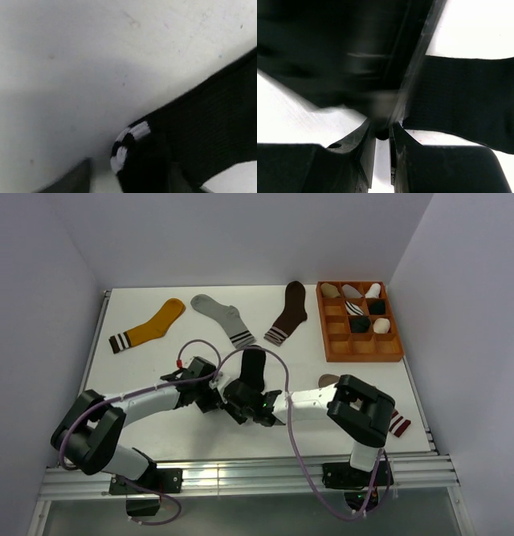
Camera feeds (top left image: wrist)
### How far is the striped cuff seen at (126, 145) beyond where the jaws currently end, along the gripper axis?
approx. 0.9 cm

